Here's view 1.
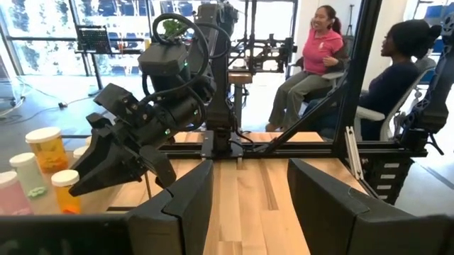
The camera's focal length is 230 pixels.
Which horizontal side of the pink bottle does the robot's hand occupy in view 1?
right
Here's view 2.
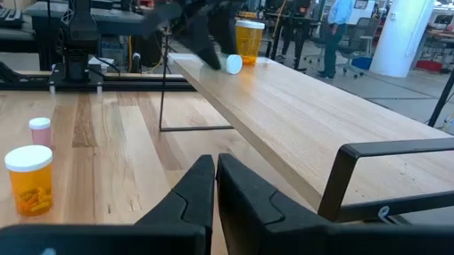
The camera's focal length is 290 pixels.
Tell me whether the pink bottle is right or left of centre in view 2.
left
